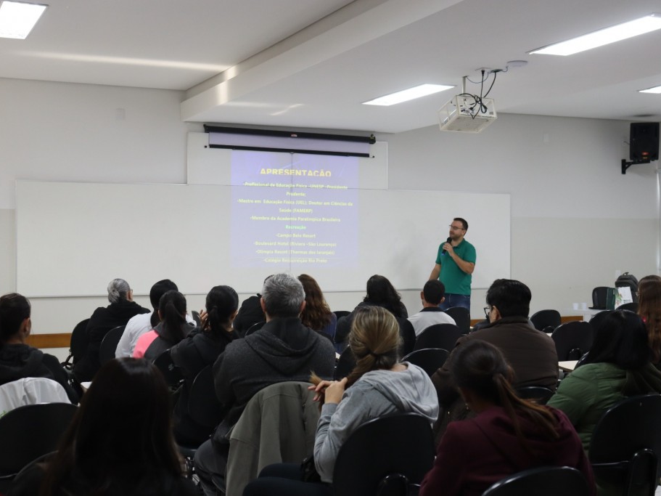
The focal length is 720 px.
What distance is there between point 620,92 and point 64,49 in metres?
5.79

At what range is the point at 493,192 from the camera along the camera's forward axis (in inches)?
368

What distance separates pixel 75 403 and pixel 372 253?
5947 millimetres

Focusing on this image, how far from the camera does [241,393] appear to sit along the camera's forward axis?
276cm

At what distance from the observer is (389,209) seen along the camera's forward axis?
8.69 m

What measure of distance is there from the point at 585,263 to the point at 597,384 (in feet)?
25.0

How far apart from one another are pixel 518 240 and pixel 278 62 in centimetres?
490

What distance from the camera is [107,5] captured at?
4899mm

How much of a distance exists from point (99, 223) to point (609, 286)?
22.2ft

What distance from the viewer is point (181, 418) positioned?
10.9ft

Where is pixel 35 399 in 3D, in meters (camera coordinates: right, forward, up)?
(-1.12, 2.72, -0.57)

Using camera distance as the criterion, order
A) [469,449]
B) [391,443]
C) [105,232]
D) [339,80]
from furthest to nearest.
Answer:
[105,232], [339,80], [391,443], [469,449]

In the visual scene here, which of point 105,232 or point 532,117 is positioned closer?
point 105,232

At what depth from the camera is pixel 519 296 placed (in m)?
3.35

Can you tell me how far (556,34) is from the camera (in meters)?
4.41

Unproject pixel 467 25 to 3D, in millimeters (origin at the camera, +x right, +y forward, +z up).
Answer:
(806, 4218, 1304)

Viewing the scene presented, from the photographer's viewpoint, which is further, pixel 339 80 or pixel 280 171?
pixel 280 171

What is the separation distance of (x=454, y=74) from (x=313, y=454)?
389cm

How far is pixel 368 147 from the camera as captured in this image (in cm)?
852

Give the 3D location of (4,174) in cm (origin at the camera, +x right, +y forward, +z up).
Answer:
(-324, 713, 73)

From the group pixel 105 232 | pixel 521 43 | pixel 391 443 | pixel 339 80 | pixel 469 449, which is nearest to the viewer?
pixel 469 449

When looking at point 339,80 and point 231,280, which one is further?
point 231,280

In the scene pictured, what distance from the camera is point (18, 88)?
7173mm
